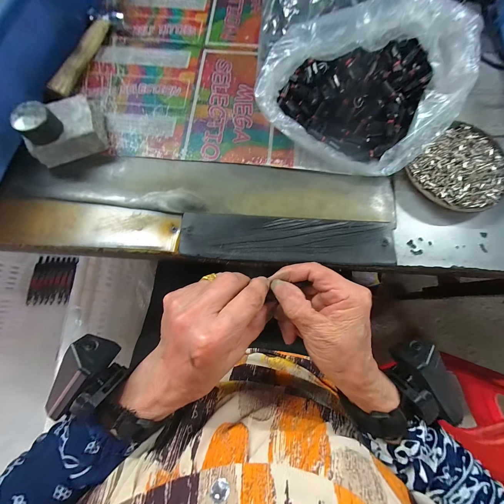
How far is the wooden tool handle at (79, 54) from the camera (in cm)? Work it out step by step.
Endpoints: (108, 19), (50, 99)
Physical size: about 13.2 cm
Apparent size = sqrt((108 - 50)^2 + (99 - 19)^2) = 99 px
Focal length: about 220 px
Distance from the camera = focal length * physical size / apparent size = 220 * 13.2 / 99 = 29.3 cm
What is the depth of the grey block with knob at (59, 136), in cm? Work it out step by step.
Endpoints: (23, 140), (103, 114)
Physical size: about 9.5 cm
Apparent size = sqrt((103 - 23)^2 + (140 - 114)^2) = 84 px
Distance from the camera = focal length * physical size / apparent size = 220 * 9.5 / 84 = 24.9 cm
